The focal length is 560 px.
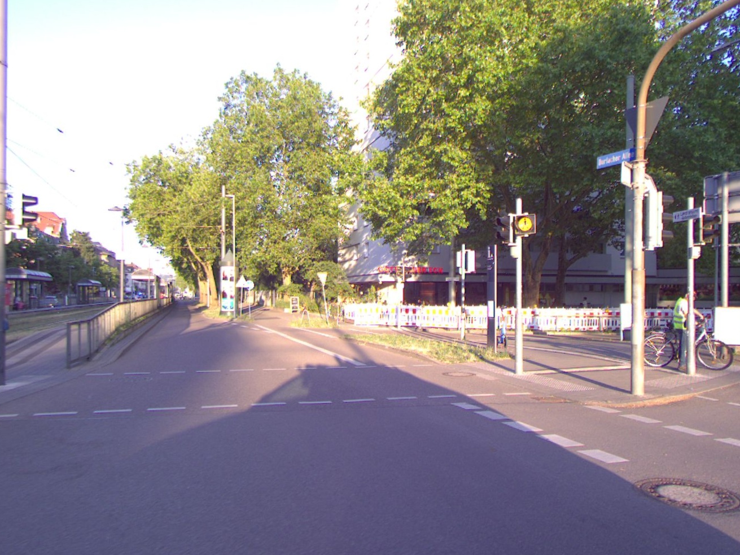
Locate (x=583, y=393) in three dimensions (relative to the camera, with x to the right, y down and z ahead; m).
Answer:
(3.42, 1.81, 9.12)

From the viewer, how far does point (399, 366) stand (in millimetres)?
12549

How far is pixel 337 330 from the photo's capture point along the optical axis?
88.2 feet

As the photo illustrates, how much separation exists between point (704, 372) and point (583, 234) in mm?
36036

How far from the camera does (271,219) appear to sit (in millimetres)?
48802

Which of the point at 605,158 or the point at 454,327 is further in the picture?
the point at 454,327

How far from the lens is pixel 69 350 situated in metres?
14.0

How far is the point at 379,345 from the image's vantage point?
58.0 ft

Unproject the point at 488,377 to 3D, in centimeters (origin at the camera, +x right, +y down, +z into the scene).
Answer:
(226, 186, 1082)

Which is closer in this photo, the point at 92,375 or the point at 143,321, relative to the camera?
the point at 92,375

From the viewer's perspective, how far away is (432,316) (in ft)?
105

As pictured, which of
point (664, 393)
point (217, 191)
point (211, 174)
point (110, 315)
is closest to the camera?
point (664, 393)

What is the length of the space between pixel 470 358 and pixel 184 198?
44891 millimetres

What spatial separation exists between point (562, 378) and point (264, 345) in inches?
388

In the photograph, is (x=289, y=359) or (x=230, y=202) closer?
(x=289, y=359)

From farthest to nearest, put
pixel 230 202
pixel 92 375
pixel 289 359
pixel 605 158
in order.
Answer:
1. pixel 230 202
2. pixel 605 158
3. pixel 289 359
4. pixel 92 375

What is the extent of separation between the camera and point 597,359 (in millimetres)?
13320

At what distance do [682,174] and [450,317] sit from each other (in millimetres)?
13485

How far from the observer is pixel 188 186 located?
2252 inches

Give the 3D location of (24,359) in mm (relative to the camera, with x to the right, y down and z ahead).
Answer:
(-7981, 1829, 12552)

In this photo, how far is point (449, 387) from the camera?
31.7 ft

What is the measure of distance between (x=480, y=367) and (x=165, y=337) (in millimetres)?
13149

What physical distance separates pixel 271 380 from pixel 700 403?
6.92 meters
